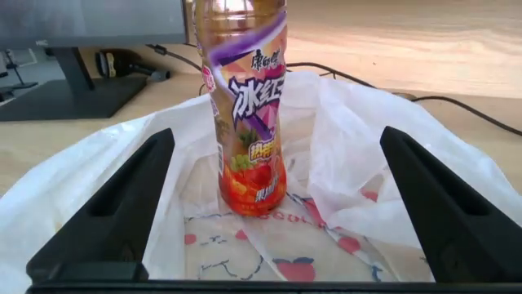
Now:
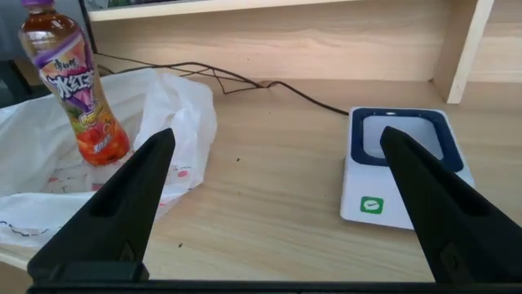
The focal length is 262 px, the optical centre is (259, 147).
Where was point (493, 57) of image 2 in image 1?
out of view
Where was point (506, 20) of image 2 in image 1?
out of view
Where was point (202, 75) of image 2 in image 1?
hidden
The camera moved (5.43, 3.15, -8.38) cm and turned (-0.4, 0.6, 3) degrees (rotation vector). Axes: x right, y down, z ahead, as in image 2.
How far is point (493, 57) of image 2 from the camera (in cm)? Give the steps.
Same point in image 1: out of view, so can't triangulate
Estimated depth ≈ 51.9 cm
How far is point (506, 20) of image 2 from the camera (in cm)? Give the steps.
Same point in image 1: out of view, so can't triangulate
Estimated depth ≈ 48.9 cm
